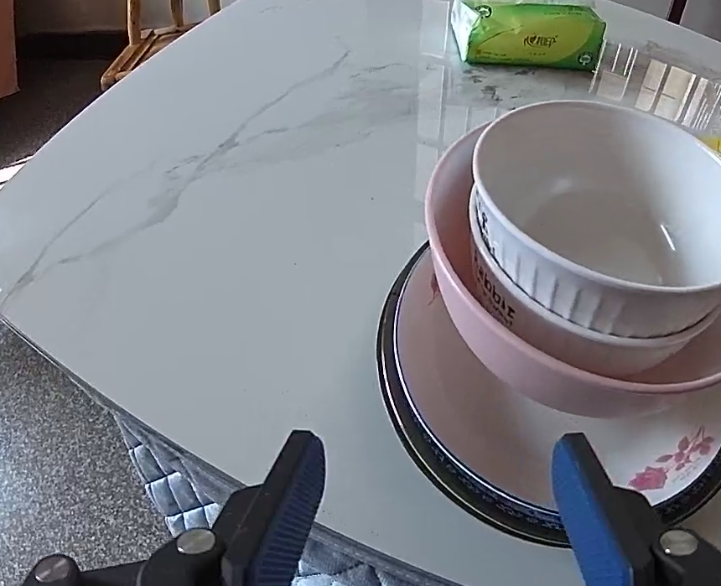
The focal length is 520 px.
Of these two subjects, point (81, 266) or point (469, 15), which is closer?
point (81, 266)

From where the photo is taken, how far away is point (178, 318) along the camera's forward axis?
293 mm

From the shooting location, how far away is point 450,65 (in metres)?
0.45

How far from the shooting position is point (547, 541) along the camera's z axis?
7.12 inches

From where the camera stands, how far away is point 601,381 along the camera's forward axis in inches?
5.58

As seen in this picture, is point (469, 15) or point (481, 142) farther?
point (469, 15)

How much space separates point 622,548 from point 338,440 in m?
0.19

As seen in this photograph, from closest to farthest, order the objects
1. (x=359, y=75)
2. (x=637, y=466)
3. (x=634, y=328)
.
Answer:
(x=634, y=328), (x=637, y=466), (x=359, y=75)

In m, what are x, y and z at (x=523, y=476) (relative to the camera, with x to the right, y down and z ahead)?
(0.064, 0.074, 0.189)

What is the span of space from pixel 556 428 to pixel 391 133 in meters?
0.25

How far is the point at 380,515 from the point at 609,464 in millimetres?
109

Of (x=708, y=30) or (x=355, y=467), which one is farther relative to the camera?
(x=708, y=30)

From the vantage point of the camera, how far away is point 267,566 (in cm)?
7.7

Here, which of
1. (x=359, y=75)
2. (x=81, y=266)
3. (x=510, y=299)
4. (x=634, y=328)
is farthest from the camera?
(x=359, y=75)

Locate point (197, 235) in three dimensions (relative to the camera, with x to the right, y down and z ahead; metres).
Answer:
(-0.110, -0.038, 0.331)

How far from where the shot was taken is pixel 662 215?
0.652 feet

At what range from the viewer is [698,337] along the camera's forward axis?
0.17 m

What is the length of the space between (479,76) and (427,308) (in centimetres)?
29.0

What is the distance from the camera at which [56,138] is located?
426 mm

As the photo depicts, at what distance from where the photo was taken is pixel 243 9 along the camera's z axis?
0.56 metres

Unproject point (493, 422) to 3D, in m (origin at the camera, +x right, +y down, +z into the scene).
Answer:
(0.057, 0.057, 0.213)

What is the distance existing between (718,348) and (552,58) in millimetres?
366

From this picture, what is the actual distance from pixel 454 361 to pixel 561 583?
117mm
